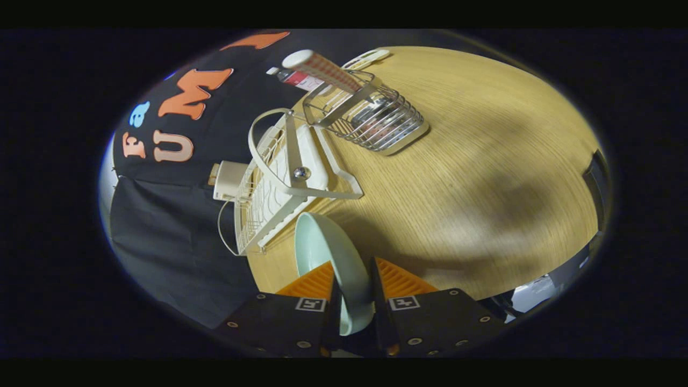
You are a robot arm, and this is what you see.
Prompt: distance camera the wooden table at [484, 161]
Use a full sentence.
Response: Relative to the camera, the wooden table at [484, 161] sits at a depth of 12.0 centimetres.

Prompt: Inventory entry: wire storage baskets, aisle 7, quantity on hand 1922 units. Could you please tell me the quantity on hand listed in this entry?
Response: 1922 units

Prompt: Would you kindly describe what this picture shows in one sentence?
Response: A fisheye view shows a gripper at a pale green bowl beside a white rack and a wire basket on a wood-grain table, with colourful letters on a dark surface behind.

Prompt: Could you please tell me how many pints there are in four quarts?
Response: There are eight pints in four quarts.

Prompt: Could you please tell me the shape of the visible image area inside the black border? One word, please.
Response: Oval

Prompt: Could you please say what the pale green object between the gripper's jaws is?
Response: A bowl

